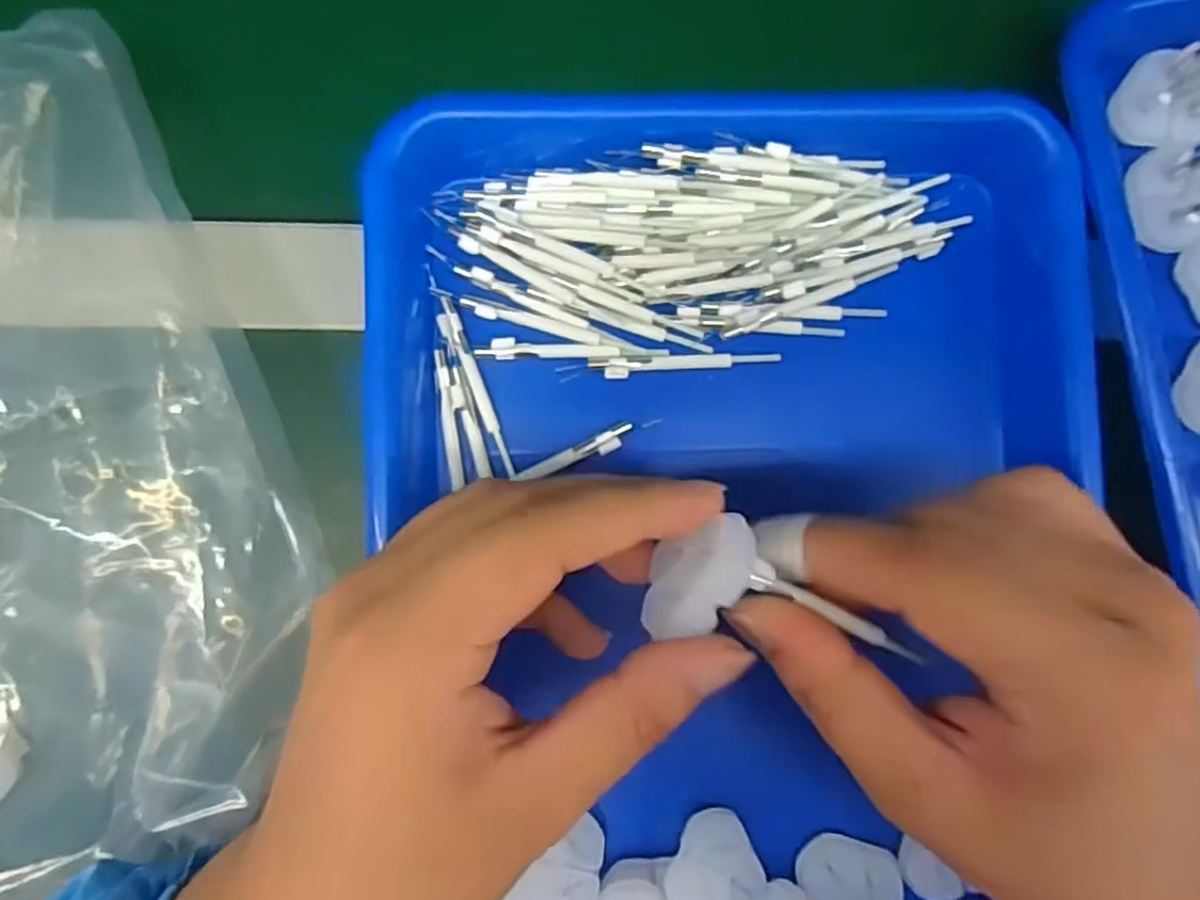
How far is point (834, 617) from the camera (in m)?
0.183
